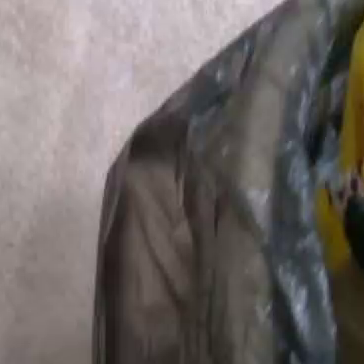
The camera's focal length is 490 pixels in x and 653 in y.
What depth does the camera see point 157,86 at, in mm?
458 mm.

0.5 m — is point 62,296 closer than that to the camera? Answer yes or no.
Yes.

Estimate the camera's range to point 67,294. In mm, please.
365 mm.

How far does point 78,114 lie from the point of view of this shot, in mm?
417 mm.

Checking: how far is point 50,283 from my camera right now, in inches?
14.2 in.

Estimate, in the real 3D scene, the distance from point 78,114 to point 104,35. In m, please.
0.071 m.

